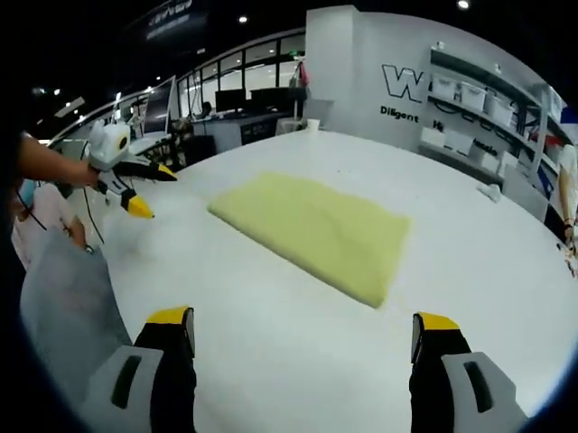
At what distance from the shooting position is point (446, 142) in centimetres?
152.0

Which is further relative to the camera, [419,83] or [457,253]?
[419,83]

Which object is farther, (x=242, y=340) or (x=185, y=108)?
(x=185, y=108)

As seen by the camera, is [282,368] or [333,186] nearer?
[282,368]

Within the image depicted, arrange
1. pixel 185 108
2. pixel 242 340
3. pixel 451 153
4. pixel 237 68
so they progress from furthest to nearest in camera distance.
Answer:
1. pixel 185 108
2. pixel 237 68
3. pixel 451 153
4. pixel 242 340

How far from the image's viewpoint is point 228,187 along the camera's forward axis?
441 mm

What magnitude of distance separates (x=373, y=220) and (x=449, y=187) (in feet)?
1.489

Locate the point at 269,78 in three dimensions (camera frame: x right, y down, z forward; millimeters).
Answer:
(-632, -3041, 3021)

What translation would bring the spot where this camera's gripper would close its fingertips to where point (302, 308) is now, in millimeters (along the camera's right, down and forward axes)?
(-9, 39, 77)

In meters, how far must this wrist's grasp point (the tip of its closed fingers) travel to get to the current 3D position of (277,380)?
0.097

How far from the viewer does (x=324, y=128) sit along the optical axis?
2043 mm

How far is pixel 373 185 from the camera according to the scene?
18.36 inches

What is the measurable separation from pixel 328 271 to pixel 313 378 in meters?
0.135

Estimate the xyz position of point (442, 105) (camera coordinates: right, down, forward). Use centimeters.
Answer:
(178.4, -152.3, 153.3)

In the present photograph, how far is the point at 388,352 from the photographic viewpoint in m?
0.156

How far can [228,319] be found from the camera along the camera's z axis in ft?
0.611

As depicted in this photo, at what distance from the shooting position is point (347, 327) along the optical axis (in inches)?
7.28

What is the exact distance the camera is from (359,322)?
0.188 metres

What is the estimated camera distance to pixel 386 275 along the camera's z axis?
0.759ft

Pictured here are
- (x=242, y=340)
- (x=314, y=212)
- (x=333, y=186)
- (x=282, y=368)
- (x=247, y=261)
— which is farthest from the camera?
(x=333, y=186)

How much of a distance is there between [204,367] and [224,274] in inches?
5.07

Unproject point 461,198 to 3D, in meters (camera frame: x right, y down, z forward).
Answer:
(0.536, -0.092, 0.461)

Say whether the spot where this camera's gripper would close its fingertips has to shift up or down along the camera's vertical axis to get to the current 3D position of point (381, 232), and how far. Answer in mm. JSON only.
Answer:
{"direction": "up", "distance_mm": 44}

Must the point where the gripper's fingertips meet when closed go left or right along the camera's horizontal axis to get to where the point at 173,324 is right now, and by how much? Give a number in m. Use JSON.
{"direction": "left", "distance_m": 0.077}

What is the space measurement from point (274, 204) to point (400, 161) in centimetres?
58.8

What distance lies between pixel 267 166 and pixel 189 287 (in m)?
0.428

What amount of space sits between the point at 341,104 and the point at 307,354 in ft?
8.783
